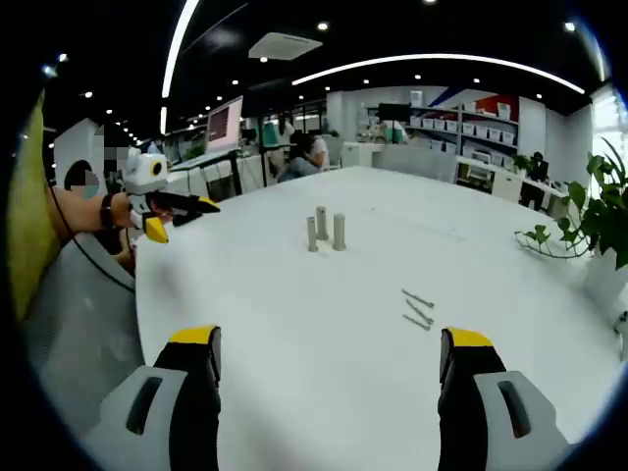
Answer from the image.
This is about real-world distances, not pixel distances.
how far away is point (309,308) from point (268,149)
Tell me briefly.
Answer: Looks like 1.919 metres.
how far away is point (274,256) from point (486,312)
Tell me briefly.
Answer: Looks like 0.359 metres.
how far away is point (368,130) from point (225,344)
Tell me briefly.
Answer: Looks like 5.352 metres.
How far does point (309,308) lie from the point of view of this shot? Tell me briefly.
Answer: Close to 0.255 metres.
Work out how far point (225,344) is from the camera's viewpoint. Tell me briefly.
Answer: Somewhere near 0.199 metres.
